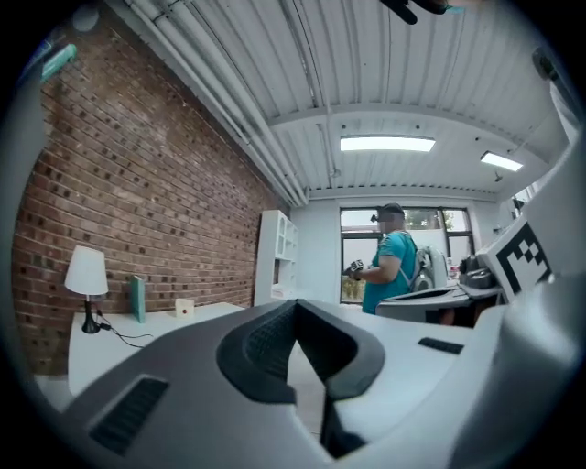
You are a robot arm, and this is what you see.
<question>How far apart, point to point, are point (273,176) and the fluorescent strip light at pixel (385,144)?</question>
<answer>The distance separating point (273,176) and the fluorescent strip light at pixel (385,144) is roughly 1.49 m.</answer>
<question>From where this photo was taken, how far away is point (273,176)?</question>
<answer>The range from the camera to point (273,176) is 1.92 m.</answer>
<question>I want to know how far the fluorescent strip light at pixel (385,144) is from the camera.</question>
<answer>The fluorescent strip light at pixel (385,144) appears at a camera distance of 1.14 m.</answer>
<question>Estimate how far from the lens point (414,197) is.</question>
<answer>The distance from the camera to point (414,197) is 2.23 m.</answer>
